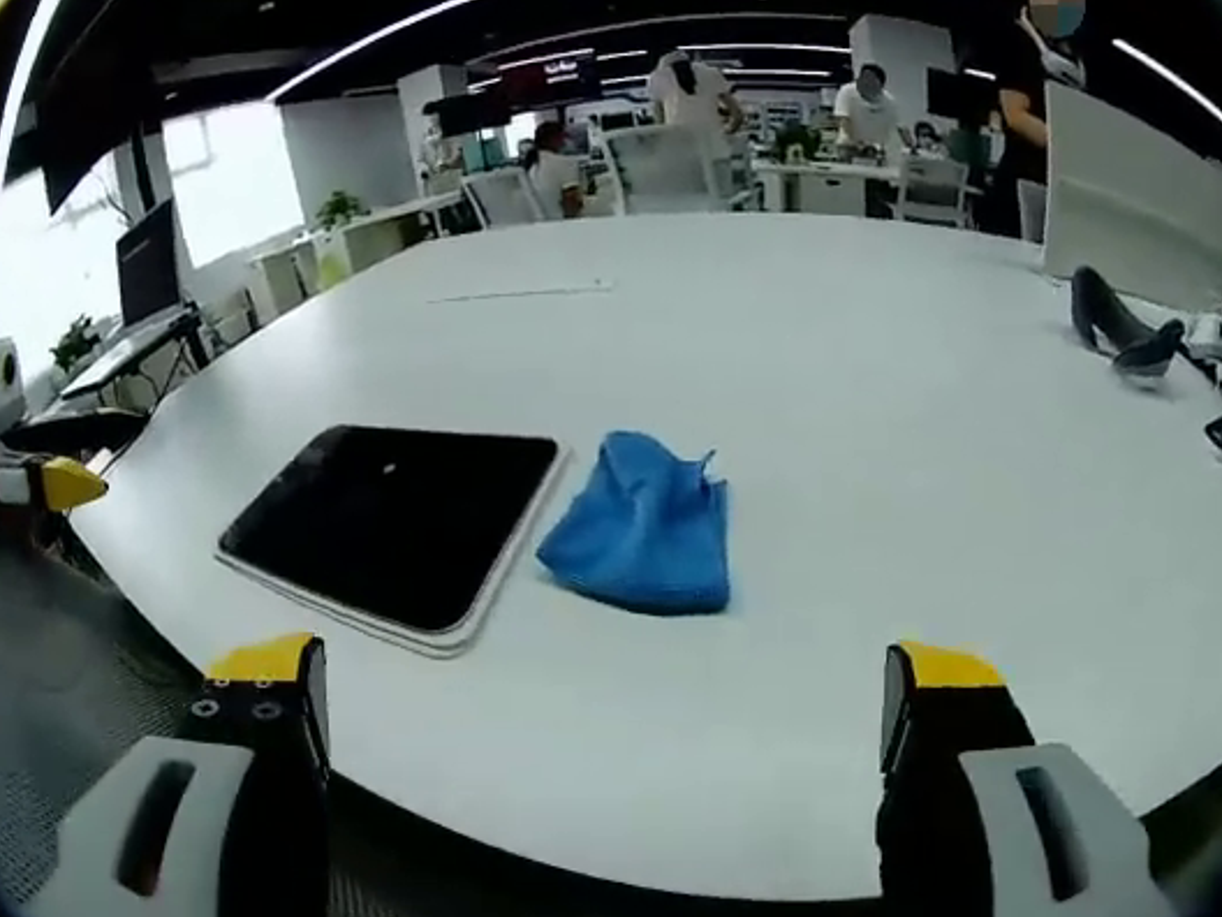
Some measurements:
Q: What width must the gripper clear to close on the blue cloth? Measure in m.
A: Around 0.080 metres.
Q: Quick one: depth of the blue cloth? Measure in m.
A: Around 0.227 metres.
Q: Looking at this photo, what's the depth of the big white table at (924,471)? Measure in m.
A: Around 0.247 metres.
